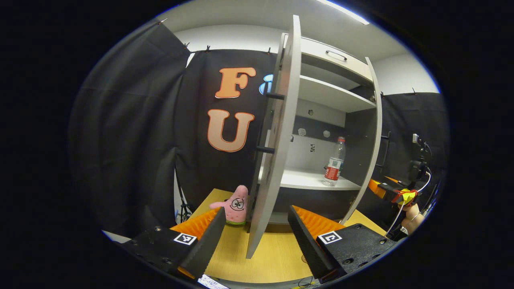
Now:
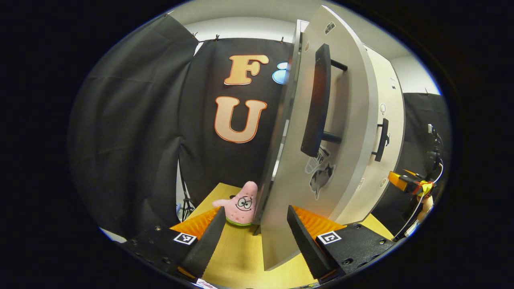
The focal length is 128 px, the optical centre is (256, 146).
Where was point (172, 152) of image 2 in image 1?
[169, 162]
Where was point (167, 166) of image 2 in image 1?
[164, 175]
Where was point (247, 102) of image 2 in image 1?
[236, 115]
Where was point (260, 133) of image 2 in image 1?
[248, 142]
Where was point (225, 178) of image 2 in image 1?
[219, 184]
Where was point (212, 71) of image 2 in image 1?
[203, 84]
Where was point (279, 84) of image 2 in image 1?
[265, 97]
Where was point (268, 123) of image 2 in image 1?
[256, 134]
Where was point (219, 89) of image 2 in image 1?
[210, 102]
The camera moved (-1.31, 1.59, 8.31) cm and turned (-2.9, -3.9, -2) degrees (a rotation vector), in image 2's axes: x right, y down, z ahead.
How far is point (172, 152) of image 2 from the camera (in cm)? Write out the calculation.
Match in image 1: (169, 162)
Lens distortion: too large to triangulate
Estimated depth ≈ 72.8 cm
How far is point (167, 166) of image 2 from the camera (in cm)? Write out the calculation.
Match in image 1: (164, 175)
Lens distortion: too large to triangulate
Estimated depth ≈ 69.2 cm
